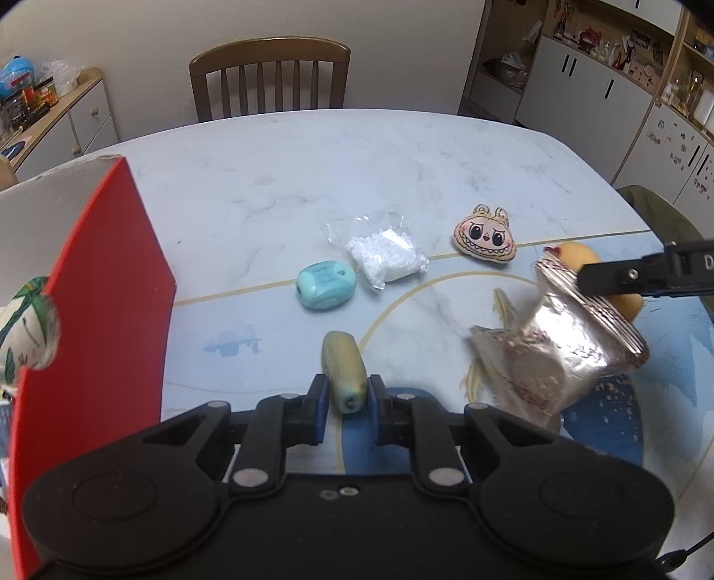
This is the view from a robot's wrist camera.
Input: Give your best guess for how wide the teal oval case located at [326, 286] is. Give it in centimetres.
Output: 3.8
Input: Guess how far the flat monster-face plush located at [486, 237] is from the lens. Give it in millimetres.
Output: 243
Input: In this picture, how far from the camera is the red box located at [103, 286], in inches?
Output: 4.6
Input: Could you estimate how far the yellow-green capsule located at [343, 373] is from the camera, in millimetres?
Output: 152
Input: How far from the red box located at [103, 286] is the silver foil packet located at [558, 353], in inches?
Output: 8.7
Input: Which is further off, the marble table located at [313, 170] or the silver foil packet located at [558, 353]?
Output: marble table
